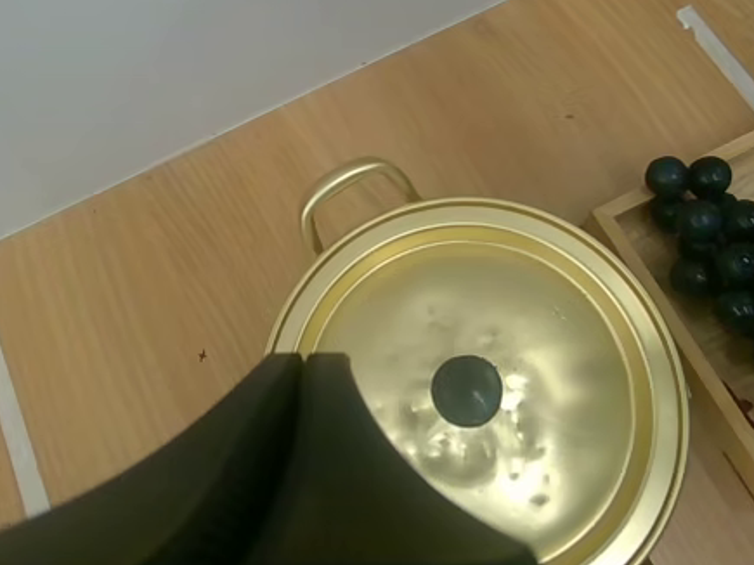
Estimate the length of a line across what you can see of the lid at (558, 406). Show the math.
Physical size ≈ 16.4 cm
Edges: (361, 229), (671, 507)
Apparent size = √((671 − 361)² + (507 − 229)²) = 416 px
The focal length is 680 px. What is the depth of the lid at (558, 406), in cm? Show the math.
Depth = focal length × physical size / apparent size = 680 × 16.4 / 416 = 26.8 cm
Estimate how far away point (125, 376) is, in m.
0.359
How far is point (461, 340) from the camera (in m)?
0.278
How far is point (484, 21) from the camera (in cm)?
41.9
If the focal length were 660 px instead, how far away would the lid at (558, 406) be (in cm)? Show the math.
Depth = focal length × physical size / apparent size = 660 × 16.4 / 416 = 26.0 cm
